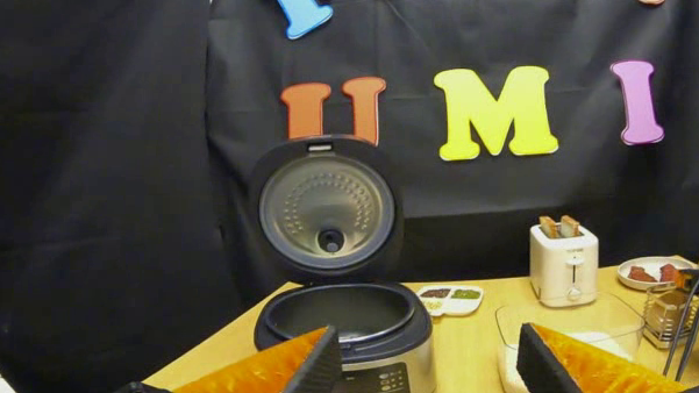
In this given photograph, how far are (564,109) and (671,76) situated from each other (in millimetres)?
372

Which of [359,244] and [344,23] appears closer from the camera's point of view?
[359,244]

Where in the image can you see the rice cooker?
(349, 337)

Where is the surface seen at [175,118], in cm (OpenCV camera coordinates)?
(-51.7, -23.8, 97.1)

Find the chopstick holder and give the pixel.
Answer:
(664,315)

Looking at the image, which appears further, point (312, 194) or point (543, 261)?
point (543, 261)

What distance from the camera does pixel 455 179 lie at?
0.934m

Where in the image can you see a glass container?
(569, 323)

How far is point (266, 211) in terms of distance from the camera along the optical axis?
52.7 centimetres

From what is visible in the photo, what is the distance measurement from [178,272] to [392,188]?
0.765 metres

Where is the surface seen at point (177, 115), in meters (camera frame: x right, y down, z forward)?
(-0.513, -0.247, 0.976)

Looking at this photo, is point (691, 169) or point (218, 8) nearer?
point (691, 169)

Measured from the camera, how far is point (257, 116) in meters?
1.054

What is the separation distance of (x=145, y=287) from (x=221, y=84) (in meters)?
0.700

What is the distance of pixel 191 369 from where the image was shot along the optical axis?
0.532 metres

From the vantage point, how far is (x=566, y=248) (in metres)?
0.587

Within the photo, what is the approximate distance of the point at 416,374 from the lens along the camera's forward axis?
1.185 ft

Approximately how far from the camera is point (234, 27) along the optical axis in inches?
41.50

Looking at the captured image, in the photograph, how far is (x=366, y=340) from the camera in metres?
0.370

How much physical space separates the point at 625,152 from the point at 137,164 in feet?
4.288
